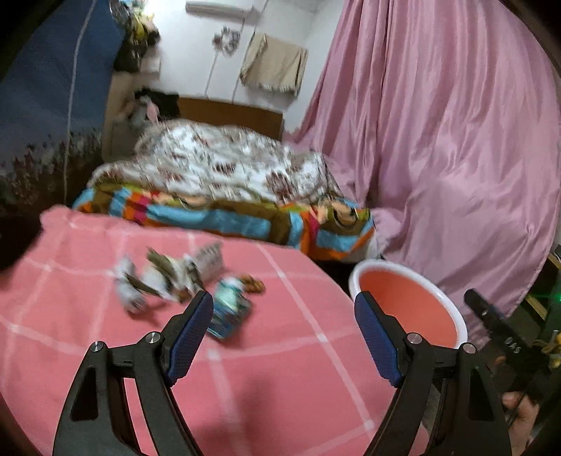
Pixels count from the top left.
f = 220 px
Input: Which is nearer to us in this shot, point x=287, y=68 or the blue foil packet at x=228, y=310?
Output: The closer one is the blue foil packet at x=228, y=310.
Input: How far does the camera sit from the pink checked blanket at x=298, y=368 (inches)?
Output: Approximately 6.3in.
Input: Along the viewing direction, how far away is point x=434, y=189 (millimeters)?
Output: Approximately 562mm.
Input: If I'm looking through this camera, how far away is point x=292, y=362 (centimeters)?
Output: Looks like 16.4cm.
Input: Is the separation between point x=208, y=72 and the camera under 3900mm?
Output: Yes.
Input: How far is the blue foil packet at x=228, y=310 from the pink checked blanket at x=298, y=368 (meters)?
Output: Close to 0.079m.
